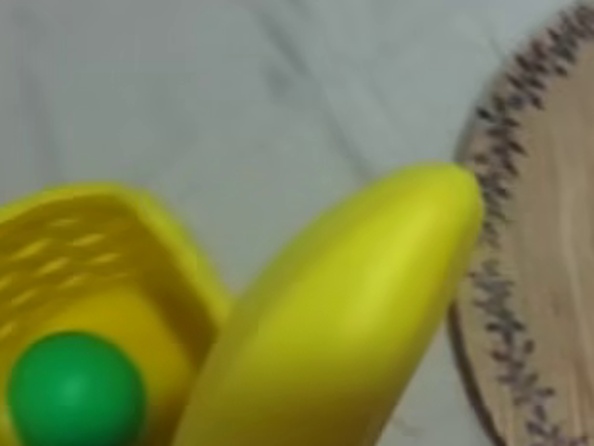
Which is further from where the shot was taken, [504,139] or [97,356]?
[504,139]

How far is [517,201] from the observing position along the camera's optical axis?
35.8 cm

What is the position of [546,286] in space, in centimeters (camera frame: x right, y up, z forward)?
(12.1, -2.9, 34.7)

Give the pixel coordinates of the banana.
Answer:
(299, 402)

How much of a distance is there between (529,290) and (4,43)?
342 mm

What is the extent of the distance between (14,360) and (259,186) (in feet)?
0.503

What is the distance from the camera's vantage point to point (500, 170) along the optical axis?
36.3 centimetres

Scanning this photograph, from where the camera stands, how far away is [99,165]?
408 millimetres

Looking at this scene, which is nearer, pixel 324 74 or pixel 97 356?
pixel 97 356

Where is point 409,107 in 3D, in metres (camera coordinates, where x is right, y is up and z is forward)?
(0.059, 0.061, 0.387)

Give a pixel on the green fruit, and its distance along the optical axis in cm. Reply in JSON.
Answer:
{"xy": [76, 402], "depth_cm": 31.4}

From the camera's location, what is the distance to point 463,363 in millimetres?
352

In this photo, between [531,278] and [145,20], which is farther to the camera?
[145,20]

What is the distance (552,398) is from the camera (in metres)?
0.334

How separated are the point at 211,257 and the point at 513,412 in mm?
171

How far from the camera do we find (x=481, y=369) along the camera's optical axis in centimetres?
34.0

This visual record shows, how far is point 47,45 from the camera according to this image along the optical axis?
43.2cm

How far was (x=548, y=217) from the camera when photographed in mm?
355

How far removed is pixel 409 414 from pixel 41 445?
0.175 meters
